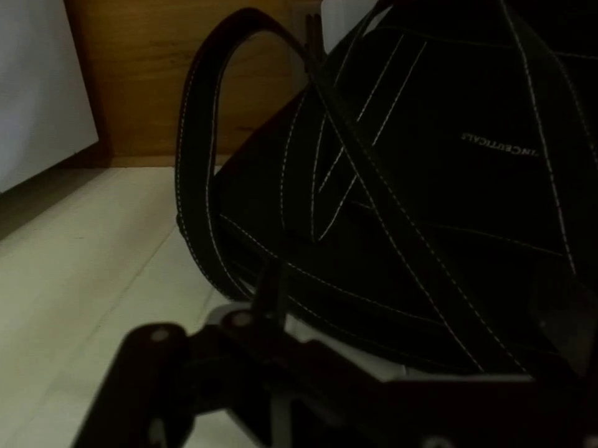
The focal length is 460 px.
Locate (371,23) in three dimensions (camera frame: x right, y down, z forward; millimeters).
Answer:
(72, -199, 453)

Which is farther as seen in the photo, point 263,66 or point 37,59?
point 263,66

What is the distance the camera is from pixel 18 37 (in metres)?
0.564

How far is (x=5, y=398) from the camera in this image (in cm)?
32.9

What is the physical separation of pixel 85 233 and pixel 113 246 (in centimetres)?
6.0

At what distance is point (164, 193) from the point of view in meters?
0.662

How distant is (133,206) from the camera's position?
626mm

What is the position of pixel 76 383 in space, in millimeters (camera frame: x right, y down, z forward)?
(-159, 115, 337)

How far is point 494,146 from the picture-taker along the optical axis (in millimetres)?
379

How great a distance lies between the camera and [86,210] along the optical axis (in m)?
0.622

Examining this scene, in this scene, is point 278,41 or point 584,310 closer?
point 584,310

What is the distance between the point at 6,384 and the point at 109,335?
74mm

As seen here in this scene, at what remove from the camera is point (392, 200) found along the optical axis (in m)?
0.284

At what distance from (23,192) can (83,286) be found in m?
0.329

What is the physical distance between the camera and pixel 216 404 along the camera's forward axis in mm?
116

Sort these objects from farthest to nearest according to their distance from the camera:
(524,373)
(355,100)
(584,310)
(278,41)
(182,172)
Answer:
(278,41) > (355,100) > (182,172) > (524,373) > (584,310)

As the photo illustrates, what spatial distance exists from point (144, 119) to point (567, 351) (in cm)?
73.7
